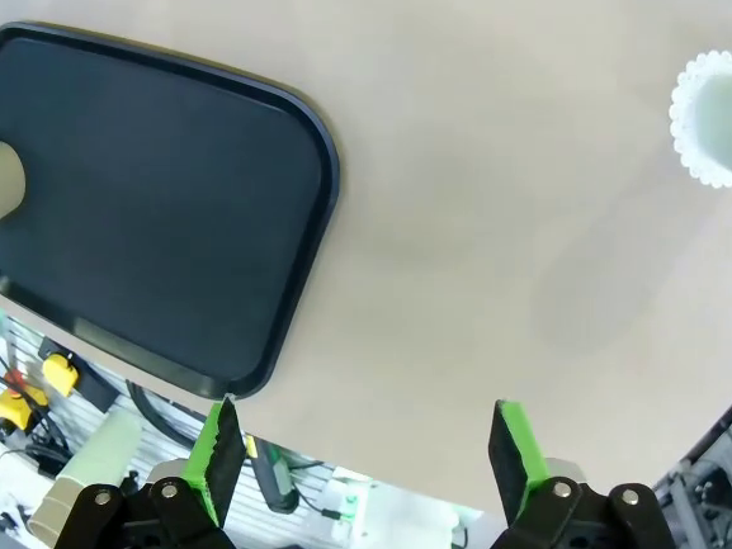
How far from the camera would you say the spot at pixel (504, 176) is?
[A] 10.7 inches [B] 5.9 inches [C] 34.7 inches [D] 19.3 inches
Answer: A
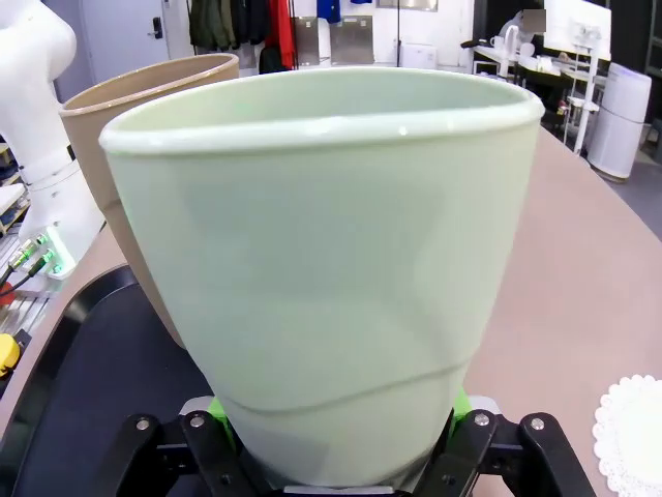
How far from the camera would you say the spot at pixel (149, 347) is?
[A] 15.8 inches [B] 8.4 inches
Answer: B
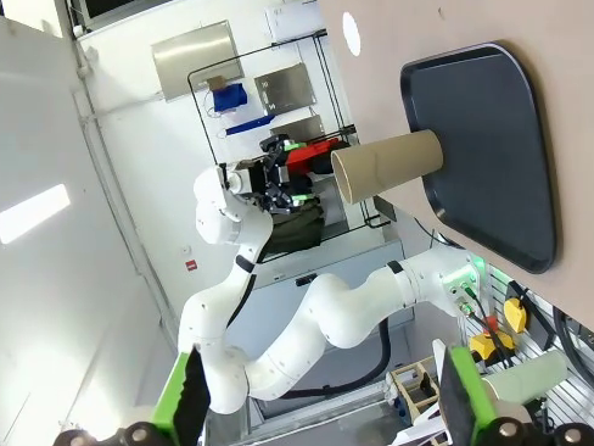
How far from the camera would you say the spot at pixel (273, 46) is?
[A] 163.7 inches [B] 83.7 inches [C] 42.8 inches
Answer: A
